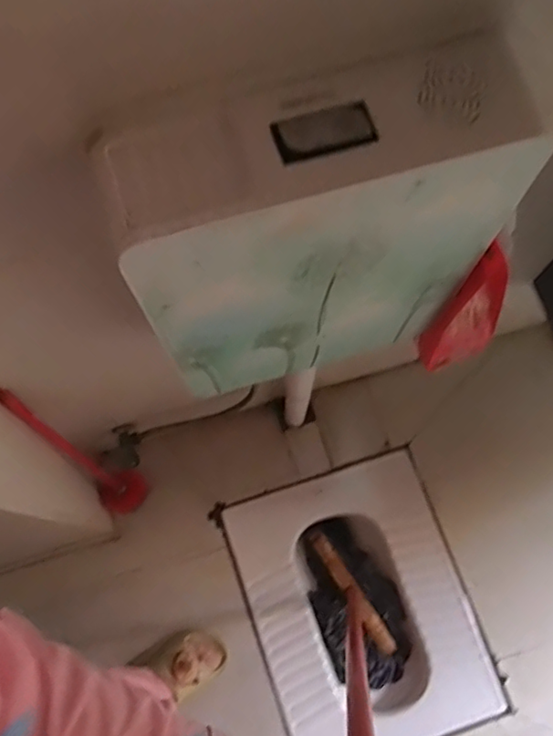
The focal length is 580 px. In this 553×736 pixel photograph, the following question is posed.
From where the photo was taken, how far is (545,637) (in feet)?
3.88

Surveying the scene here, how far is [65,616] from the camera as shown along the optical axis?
1208 mm

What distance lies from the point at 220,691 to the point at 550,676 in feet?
2.26

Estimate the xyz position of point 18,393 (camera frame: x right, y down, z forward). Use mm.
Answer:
(-385, 39, 868)

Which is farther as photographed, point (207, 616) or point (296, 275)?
point (207, 616)

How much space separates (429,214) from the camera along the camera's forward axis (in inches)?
20.91

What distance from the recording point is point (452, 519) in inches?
50.08

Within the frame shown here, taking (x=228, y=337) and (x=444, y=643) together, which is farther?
(x=444, y=643)

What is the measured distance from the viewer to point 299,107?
0.48 metres

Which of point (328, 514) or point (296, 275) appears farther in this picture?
point (328, 514)

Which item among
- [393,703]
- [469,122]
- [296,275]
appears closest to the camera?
[469,122]

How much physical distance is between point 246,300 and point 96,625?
0.96 meters

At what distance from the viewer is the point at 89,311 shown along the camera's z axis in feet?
2.63

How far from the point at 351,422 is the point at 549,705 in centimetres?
71.7

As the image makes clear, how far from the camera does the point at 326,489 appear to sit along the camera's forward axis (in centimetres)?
130.5

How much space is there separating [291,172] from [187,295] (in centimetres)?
14.5

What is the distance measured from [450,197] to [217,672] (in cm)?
103.6

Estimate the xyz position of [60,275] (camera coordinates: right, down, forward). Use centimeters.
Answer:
(-26.0, -11.0, 71.1)

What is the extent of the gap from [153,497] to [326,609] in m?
0.46

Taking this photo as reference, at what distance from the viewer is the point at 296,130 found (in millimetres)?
468

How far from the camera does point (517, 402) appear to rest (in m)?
1.38

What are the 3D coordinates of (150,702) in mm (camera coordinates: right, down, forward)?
(-76, 202, 335)

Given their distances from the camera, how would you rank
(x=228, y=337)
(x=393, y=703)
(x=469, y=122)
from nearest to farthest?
(x=469, y=122), (x=228, y=337), (x=393, y=703)
